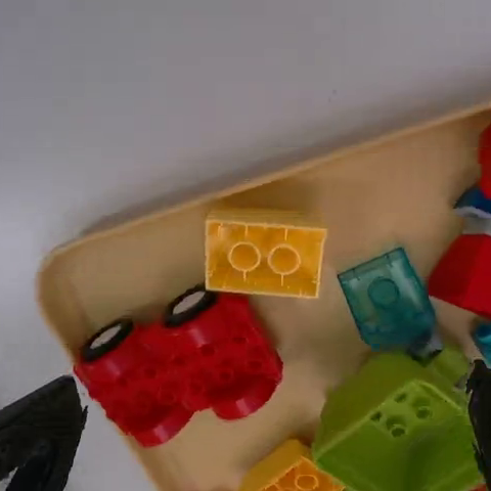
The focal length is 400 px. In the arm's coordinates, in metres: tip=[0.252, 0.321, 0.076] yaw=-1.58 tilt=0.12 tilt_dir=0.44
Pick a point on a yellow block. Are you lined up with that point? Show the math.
Yellow block: pixel (265, 254)
Going straight down, the gripper lands at: (285, 271)
Error right in the image: about -0.008 m
Error up in the image: about 0.007 m
Image right, in the arm's axes = (cos(yaw), sin(yaw)) = (cos(-1.58), sin(-1.58)) = (-0.009, -1.000)
Image up, in the arm's axes = (-sin(yaw), cos(yaw)) = (1.000, -0.009)
Move = error right * image right + error up * image up = -0.008 * (-0.009, -1.000) + 0.007 * (1.000, -0.009) = (0.007, 0.008) m
New position = tip + move = (0.252, 0.321) + (0.007, 0.008) = (0.259, 0.329) m
Length of the move = sqrt(0.007^2 + 0.008^2) = 0.011 m
Lined up (within 0.02 m)? 0.011 < 0.02, so yes
